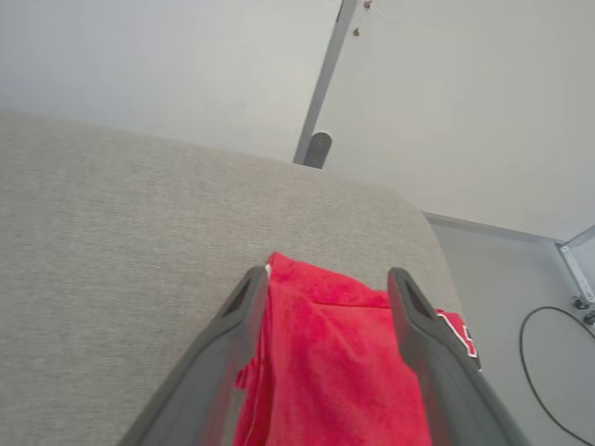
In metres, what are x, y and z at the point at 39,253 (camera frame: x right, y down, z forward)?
(-0.181, 0.021, 0.227)

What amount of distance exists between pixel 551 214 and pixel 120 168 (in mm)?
1264

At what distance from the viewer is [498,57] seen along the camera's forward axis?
1.825ft

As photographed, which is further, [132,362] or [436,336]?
[132,362]

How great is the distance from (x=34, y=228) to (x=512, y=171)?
101.2 centimetres

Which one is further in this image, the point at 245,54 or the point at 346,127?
the point at 346,127

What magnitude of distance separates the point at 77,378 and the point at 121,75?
0.411 m

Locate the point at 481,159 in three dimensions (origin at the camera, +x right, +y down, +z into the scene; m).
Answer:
(0.489, -0.169, 0.772)

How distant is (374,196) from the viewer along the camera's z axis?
389mm

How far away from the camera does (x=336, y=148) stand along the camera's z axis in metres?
0.704

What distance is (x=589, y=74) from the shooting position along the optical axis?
0.600 m

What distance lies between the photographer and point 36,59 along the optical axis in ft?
1.375

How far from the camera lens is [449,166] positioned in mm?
785

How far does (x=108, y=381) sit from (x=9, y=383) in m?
0.051

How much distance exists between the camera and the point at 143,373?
20.1 centimetres

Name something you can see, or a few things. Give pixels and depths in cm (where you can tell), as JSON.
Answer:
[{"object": "black cable", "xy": [527, 376]}, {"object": "garment", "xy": [330, 371], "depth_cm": 18.6}]

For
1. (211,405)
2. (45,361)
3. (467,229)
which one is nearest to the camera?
(211,405)

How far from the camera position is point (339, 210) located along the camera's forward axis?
346mm
